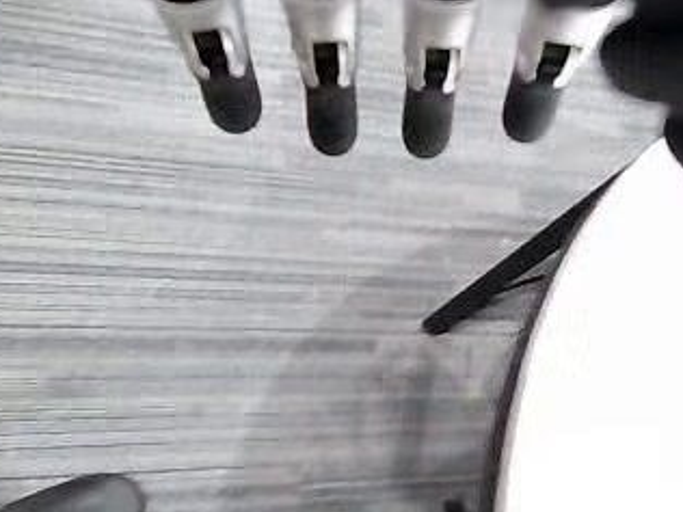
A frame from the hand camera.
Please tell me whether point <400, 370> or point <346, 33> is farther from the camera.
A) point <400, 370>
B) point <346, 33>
A
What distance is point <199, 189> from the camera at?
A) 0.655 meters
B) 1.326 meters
A
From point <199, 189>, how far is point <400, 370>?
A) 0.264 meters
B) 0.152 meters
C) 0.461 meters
A
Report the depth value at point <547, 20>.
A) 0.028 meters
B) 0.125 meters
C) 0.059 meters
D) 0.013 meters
B
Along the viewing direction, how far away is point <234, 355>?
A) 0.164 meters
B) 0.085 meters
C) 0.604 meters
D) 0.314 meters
C
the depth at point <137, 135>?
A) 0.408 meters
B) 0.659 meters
B
